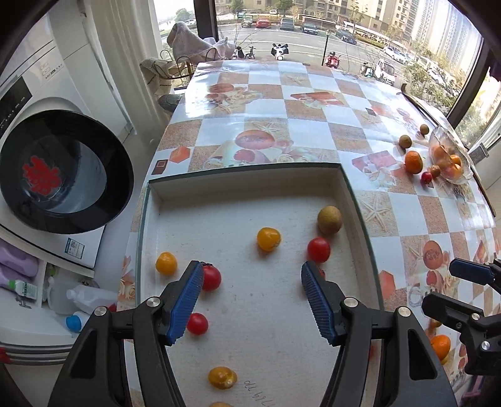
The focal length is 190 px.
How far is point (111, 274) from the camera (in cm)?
67.7
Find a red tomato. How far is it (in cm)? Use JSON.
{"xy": [319, 248], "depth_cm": 16.4}
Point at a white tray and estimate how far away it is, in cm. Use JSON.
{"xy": [207, 216], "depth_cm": 19.7}
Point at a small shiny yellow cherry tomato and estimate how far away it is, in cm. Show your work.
Location: (268, 236)
Edge pixels: (259, 230), (276, 246)
Size in pixels = √((276 − 259)² + (246 − 230)²) = 23 px
Real size ≈ 2.1 cm
Distance from the camera = focal length × real size / size in pixels = 190 × 2.1 / 23 = 17.3 cm
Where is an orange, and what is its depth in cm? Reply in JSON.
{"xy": [166, 265], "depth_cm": 15.9}
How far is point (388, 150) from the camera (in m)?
0.249
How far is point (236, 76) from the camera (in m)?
0.338
